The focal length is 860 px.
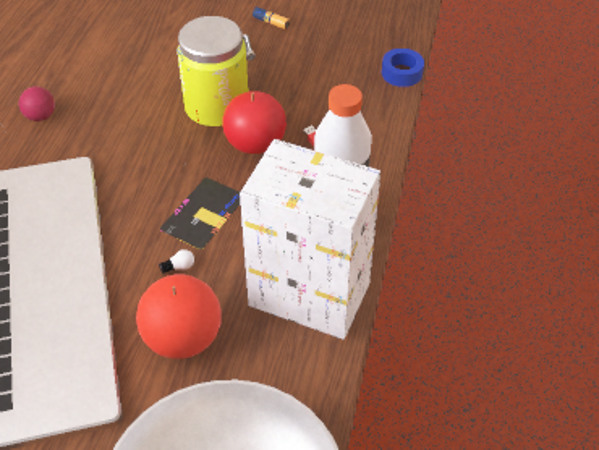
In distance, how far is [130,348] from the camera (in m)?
0.805

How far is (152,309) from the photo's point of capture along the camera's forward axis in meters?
0.755

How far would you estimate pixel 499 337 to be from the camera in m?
1.760

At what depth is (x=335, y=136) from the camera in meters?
0.790

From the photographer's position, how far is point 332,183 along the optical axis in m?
0.715

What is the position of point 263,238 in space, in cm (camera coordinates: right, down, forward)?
(-3.1, 1.2, 74.3)

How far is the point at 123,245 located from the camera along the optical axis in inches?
34.74

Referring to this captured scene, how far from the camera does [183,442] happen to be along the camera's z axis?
0.733 metres

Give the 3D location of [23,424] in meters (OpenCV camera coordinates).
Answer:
(-0.235, 0.170, 0.743)

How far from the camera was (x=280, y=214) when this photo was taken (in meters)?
0.707
